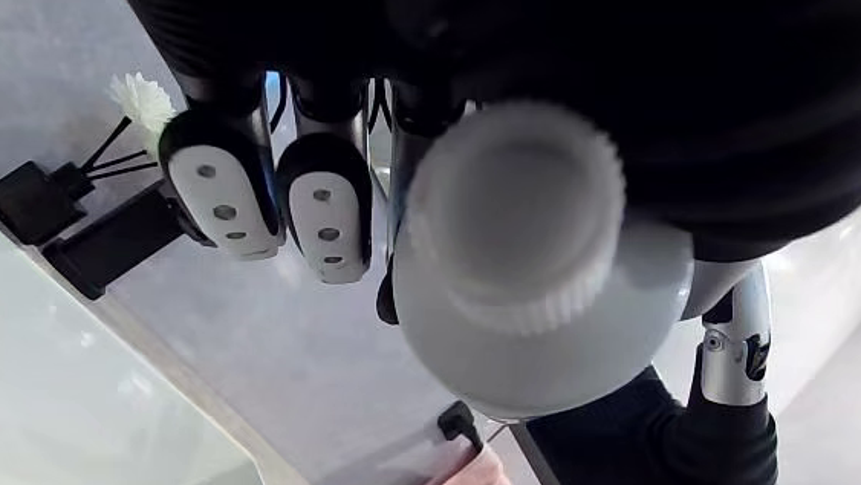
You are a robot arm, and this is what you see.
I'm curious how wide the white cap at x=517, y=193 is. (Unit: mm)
30
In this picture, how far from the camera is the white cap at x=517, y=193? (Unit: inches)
2.3
